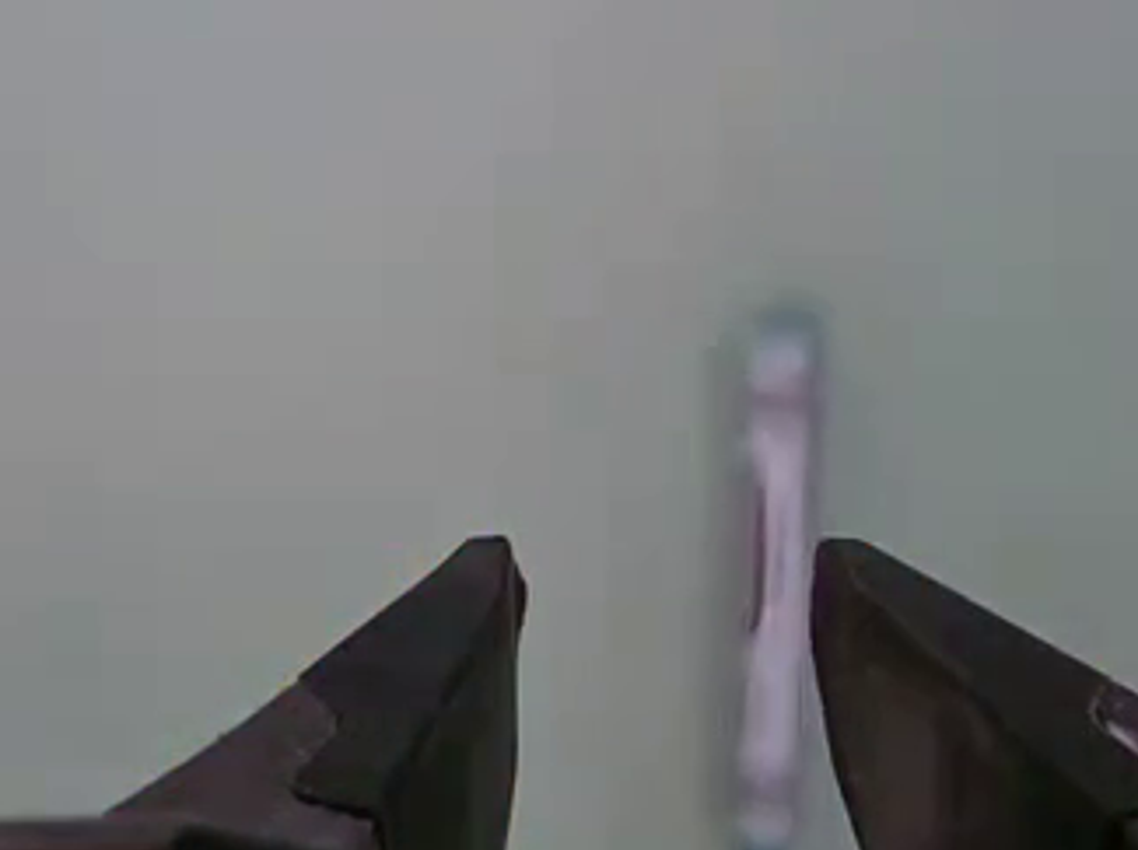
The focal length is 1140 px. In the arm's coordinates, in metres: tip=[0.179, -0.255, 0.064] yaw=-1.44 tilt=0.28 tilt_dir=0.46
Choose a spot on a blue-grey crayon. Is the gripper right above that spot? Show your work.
Blue-grey crayon: at (772, 599)
Where the gripper would land: (667, 478)
Gap right in the image ≈ 0.017 m
Gap up in the image ≈ -0.019 m
Image right, in the arm's axes = (cos(yaw), sin(yaw)) = (cos(-1.44), sin(-1.44)) = (0.130, -0.991)
Image up, in the arm's axes = (-sin(yaw), cos(yaw)) = (0.991, 0.130)
Move = gap right × image right + gap up × image up = 0.017 × (0.130, -0.991) + (-0.019) × (0.991, 0.130) = (-0.017, -0.019) m
New position = tip + move = (0.179, -0.255) + (-0.017, -0.019) = (0.162, -0.274) m
Distance to move = √((-0.017)² + (-0.019)²) = 0.025 m
Lined up (within 0.02 m)? 0.025 ≥ 0.02, so no
